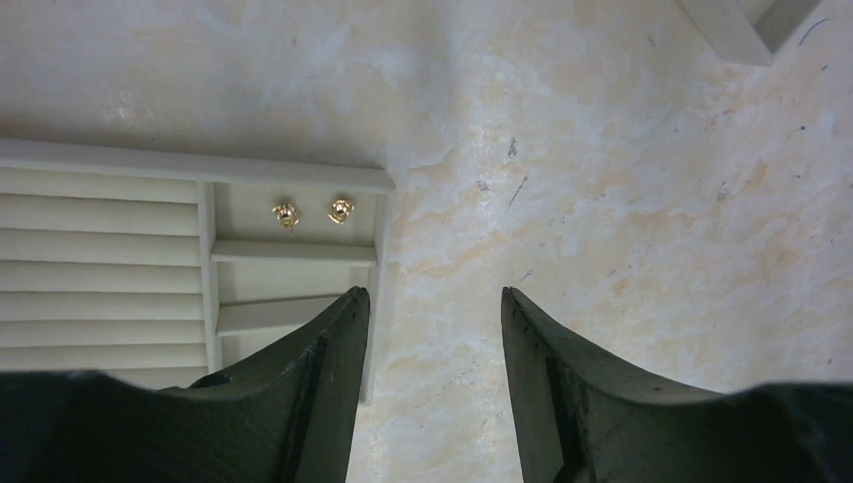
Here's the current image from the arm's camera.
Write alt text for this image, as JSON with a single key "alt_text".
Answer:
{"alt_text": "Wrist-camera view of two black gripper fingers above a marbled surface, with a pale compartment tray on the left holding two small gold-coloured pieces."}
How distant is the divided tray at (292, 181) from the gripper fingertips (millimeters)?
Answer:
86 millimetres, roughly.
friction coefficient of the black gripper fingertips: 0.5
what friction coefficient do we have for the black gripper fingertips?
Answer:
The friction coefficient for the black gripper fingertips is 0.5.
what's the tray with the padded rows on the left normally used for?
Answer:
storing and displaying jewelry
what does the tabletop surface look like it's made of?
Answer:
It looks like stone or a marble-patterned laminate, with a cream and peach mottled finish.
